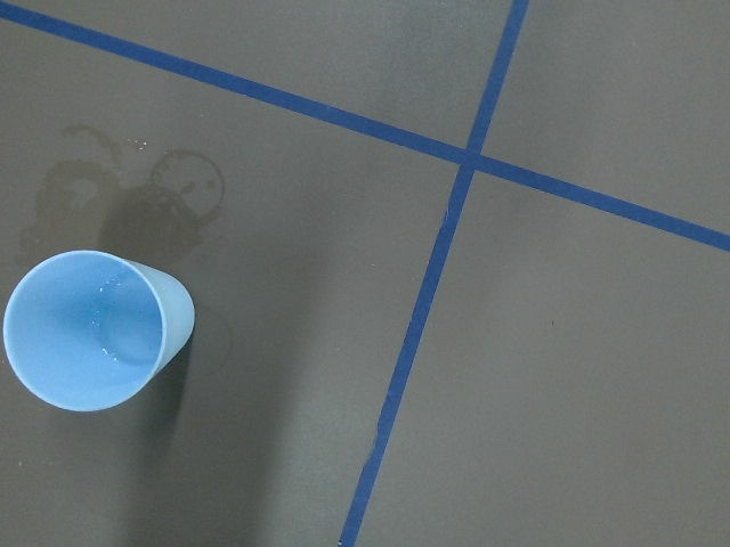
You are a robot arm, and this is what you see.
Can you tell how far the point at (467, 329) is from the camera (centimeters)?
About 33.5 centimeters.
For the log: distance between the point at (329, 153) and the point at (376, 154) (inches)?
About 1.2 inches.
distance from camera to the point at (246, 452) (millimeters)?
About 332 millimeters.
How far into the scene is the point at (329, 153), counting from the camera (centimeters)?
About 33.1 centimeters.
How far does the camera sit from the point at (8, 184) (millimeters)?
About 325 millimeters.
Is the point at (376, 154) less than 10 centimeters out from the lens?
No.
